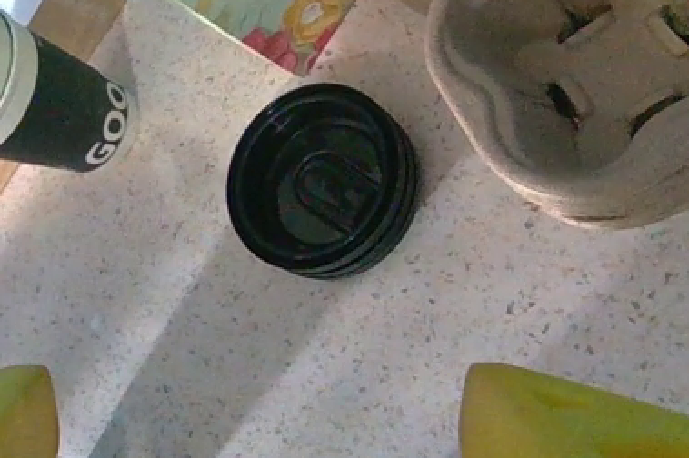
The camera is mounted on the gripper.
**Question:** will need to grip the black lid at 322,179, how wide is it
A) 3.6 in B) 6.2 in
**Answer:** A

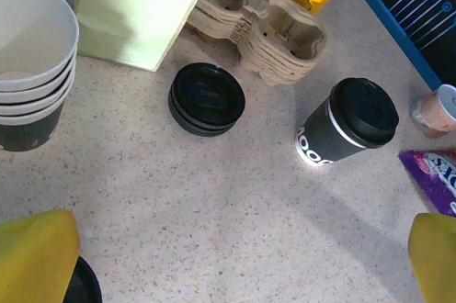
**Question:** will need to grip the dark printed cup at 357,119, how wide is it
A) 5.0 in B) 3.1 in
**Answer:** B

